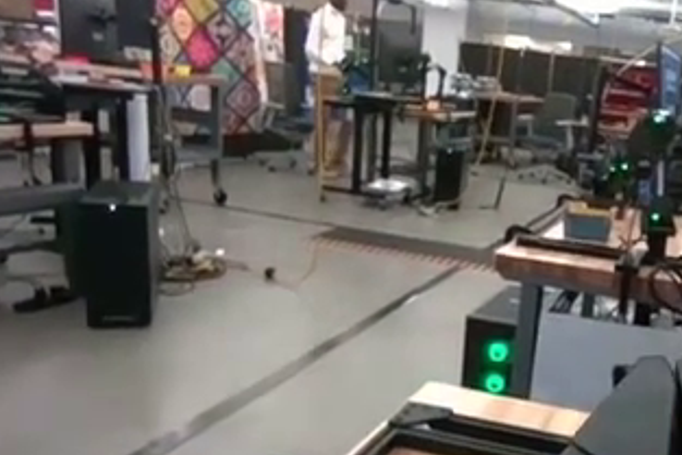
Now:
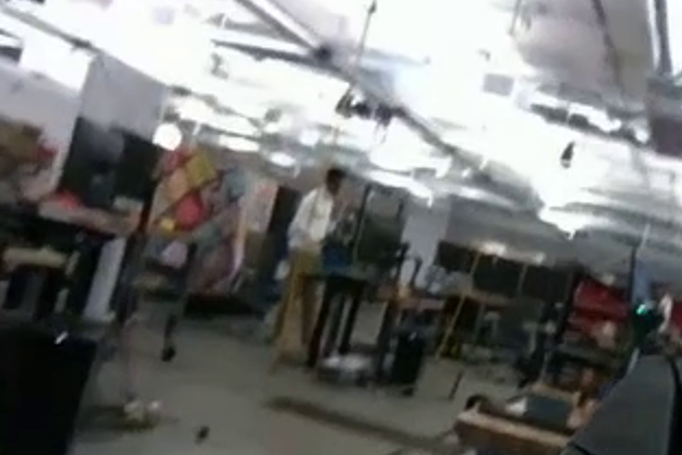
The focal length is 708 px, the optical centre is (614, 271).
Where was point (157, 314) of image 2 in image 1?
[200, 160]
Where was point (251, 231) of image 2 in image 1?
[268, 62]
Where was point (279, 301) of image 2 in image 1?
[313, 130]
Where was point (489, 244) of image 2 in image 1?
[512, 39]
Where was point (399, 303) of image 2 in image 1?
[431, 117]
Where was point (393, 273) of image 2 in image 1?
[418, 87]
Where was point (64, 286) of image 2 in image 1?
[103, 146]
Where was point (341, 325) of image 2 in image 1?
[377, 147]
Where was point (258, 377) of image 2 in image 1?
[309, 210]
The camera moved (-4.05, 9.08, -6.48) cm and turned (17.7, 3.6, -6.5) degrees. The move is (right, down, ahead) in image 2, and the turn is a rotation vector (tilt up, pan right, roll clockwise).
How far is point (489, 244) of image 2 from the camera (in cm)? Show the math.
In image 1: (512, 39)
Lens distortion: small
Corrected for the turn = (512, 39) rotated by (-17.7, -3.6, 6.5) degrees = (486, 252)
Shift in y = 252 - 244 = 8 px, too small to triangulate
Estimated depth ≈ 614.3 cm
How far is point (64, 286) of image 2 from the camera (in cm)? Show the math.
In image 1: (103, 146)
Lens distortion: too large to triangulate
Estimated depth ≈ 390.3 cm
